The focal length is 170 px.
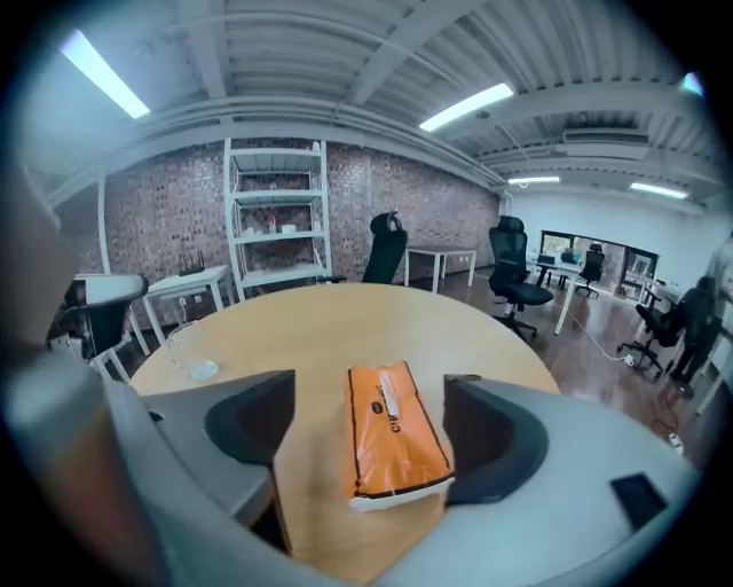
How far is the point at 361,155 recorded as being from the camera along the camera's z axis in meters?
2.195

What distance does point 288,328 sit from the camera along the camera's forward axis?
1.464 feet

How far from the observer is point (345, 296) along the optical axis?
677 mm

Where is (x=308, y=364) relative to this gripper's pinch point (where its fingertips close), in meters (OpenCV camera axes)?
(-0.108, 0.094, 0.209)

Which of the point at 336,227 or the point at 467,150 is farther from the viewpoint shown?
the point at 467,150

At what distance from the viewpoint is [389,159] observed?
2406mm

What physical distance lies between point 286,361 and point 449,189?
13.377ft

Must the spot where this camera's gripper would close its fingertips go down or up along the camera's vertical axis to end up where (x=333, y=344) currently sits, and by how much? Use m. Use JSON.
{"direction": "down", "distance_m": 0.072}

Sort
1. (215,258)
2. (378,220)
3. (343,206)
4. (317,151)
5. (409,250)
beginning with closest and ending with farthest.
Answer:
1. (378,220)
2. (317,151)
3. (215,258)
4. (343,206)
5. (409,250)

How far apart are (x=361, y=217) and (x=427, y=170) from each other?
1.721 m

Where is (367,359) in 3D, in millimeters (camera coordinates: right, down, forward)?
(0, 139, 330)

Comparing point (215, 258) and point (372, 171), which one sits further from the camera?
point (372, 171)

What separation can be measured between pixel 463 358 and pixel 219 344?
0.578 meters

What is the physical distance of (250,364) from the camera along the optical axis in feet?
0.997

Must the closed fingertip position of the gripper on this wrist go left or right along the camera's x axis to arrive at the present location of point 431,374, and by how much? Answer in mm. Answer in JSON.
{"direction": "right", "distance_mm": 121}

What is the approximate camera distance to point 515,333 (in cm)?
137.6

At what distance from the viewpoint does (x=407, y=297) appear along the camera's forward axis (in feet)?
2.094

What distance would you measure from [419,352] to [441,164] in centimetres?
386.8

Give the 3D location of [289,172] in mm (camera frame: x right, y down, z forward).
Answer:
(-971, -1457, 1806)

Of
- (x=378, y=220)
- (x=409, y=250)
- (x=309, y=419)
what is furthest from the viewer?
(x=409, y=250)

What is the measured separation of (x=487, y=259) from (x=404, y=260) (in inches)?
125.89

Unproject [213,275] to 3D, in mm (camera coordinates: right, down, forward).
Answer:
(-1341, -121, 1216)

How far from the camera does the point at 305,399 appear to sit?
0.237m

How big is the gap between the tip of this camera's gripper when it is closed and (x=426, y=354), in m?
0.273

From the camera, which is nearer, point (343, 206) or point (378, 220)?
point (378, 220)

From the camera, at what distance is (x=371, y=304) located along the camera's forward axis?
59.1 cm

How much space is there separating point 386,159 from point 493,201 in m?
3.694
